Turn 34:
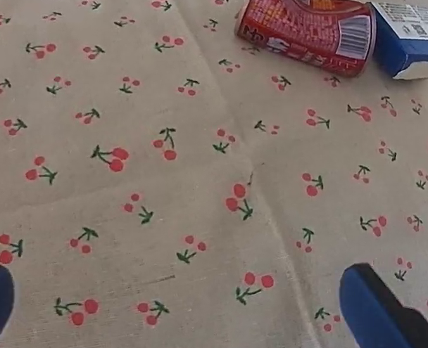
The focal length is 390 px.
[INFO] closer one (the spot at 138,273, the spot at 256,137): the spot at 138,273
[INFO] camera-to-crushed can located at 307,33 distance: 210 mm
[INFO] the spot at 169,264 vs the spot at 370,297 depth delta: 75 mm
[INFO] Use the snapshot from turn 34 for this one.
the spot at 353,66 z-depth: 223 mm
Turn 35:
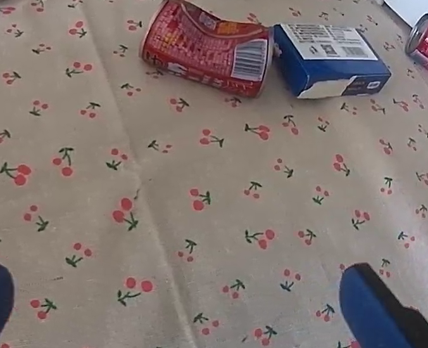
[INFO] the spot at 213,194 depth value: 225 mm
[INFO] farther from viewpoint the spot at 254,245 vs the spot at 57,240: the spot at 254,245
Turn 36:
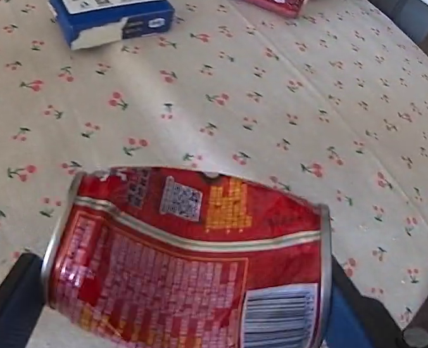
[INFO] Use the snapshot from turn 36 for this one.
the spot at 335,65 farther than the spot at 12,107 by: 122 mm
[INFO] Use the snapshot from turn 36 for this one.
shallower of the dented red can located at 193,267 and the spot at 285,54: the dented red can located at 193,267
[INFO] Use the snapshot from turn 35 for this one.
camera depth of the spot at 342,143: 276 mm
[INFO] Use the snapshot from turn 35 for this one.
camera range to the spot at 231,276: 203 mm
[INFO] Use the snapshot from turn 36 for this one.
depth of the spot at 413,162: 316 mm
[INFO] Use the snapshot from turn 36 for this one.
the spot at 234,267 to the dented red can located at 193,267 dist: 12 mm
